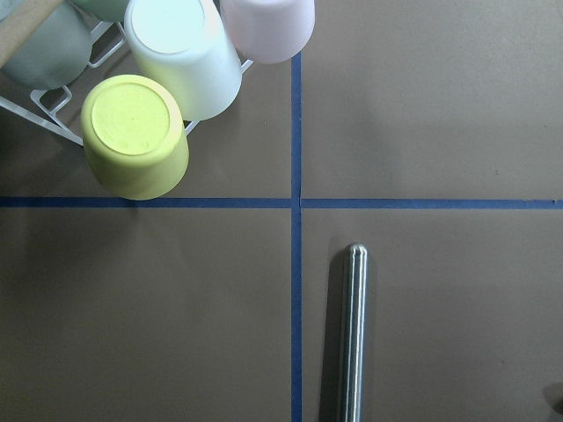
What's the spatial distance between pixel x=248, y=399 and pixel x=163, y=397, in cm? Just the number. 8.0
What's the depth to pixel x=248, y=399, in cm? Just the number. 39.1
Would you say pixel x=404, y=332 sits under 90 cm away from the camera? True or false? true
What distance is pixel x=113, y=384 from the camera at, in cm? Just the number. 38.4
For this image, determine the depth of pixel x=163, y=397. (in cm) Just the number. 38.6
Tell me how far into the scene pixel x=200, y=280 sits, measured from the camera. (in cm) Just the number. 39.4
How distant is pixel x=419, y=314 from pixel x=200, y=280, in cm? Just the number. 21.7
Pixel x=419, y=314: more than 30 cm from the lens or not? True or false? true
